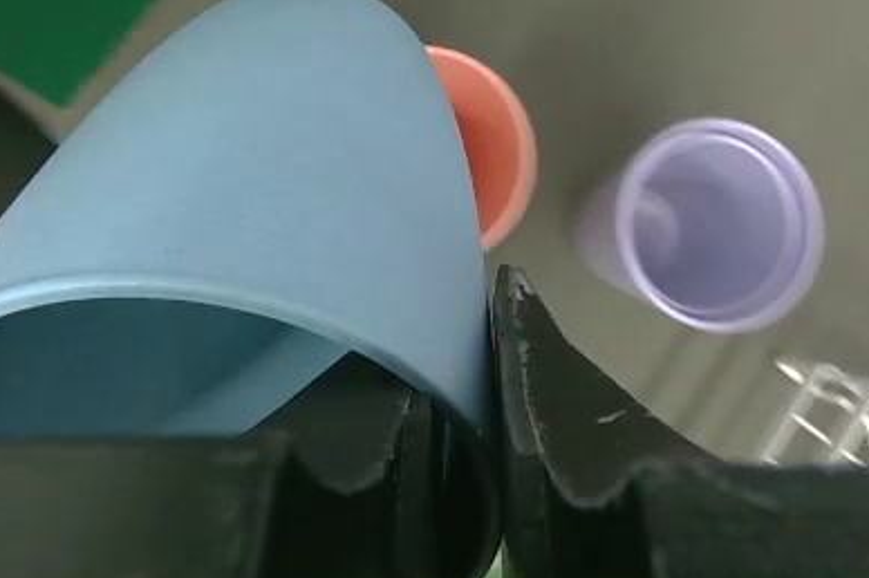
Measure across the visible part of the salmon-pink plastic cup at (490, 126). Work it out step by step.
True size ~ 6.8 cm
Edge pixels: (472, 59), (517, 221)
Size in the image = sqrt((517 - 472)**2 + (221 - 59)**2) = 168 px
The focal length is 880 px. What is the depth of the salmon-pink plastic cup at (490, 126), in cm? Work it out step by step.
Distance from the camera = focal length * true size / size in the image = 880 * 6.8 / 168 = 35.6 cm
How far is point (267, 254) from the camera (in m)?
0.096
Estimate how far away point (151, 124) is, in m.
0.114
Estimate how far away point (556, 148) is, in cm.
48.6
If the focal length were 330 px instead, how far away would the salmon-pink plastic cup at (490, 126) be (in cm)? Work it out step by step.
Distance from the camera = focal length * true size / size in the image = 330 * 6.8 / 168 = 13.4 cm
